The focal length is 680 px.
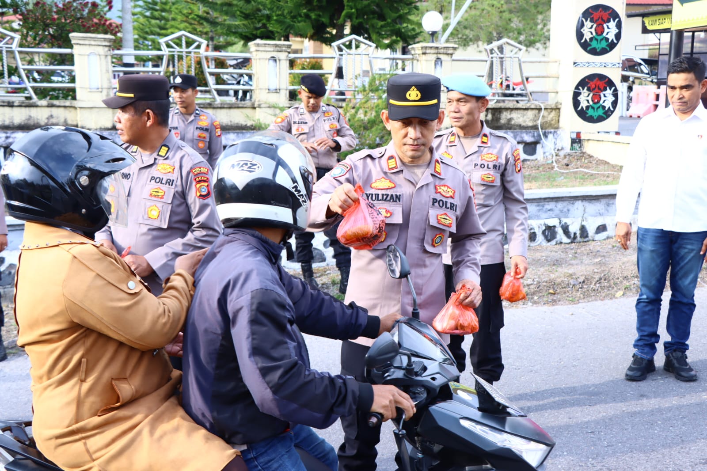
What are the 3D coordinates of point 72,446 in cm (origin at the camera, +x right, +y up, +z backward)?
(-84, -63, -202)

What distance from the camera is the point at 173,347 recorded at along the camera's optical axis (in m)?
2.45

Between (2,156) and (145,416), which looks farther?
(2,156)

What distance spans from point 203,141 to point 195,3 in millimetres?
20651

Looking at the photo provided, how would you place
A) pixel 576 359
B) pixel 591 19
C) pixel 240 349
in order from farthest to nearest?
1. pixel 591 19
2. pixel 576 359
3. pixel 240 349

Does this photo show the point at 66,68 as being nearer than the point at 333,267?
No

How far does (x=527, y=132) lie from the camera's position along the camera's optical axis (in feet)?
53.4

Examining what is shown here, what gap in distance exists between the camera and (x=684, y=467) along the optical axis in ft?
12.4

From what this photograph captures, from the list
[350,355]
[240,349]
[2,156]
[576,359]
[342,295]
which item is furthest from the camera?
[2,156]

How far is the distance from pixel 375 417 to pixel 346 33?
20.3 meters

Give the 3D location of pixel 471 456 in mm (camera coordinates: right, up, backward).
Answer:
(384, -721, -2209)

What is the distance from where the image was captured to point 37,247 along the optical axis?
2.10 meters

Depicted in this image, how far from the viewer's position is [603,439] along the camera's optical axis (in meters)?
4.12

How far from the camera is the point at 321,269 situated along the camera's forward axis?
8070mm

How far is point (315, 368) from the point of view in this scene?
5359 mm

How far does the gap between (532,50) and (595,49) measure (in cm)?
2675

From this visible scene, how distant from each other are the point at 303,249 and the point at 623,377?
3700 mm

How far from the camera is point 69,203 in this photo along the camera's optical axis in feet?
7.02

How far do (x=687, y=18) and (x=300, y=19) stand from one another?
35.6ft

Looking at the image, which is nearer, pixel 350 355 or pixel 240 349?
pixel 240 349

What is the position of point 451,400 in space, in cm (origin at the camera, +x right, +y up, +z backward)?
(33, -56, -227)

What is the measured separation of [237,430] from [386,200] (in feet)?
4.94

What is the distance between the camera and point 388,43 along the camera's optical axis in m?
21.0
